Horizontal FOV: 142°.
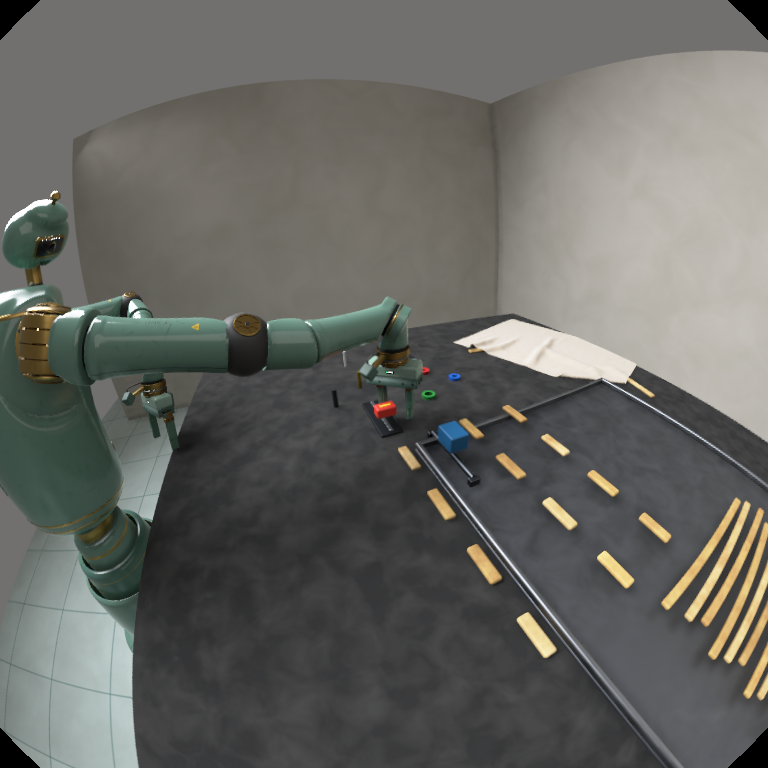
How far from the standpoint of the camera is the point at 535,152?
6.218 feet

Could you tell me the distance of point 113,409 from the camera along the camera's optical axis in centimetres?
236.3

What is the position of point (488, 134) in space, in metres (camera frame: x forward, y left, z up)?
(2.205, -1.012, 2.416)

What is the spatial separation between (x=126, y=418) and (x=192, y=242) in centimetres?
172.8

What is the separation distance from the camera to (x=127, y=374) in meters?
0.315

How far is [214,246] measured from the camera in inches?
76.18

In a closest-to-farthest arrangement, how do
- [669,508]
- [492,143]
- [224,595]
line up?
[224,595], [669,508], [492,143]

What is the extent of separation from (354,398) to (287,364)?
0.392 m

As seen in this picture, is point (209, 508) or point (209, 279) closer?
point (209, 508)

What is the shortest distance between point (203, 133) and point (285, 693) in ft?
9.340

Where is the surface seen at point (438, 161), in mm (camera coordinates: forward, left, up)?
(2210, -478, 1951)

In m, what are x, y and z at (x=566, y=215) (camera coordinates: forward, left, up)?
(1.890, -1.430, 1.320)

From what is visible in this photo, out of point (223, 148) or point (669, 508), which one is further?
point (223, 148)

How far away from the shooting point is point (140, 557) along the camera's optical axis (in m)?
0.493

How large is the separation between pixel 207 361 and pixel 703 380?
231.7cm

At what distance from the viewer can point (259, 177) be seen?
183.1cm

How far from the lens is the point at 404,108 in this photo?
1899 millimetres

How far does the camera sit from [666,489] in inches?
15.52

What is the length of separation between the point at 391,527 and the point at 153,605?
0.402 metres

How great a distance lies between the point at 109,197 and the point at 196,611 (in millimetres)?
2771

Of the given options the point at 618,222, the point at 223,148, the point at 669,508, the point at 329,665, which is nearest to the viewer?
the point at 329,665

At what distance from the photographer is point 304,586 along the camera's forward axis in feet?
1.158

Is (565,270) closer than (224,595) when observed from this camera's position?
No
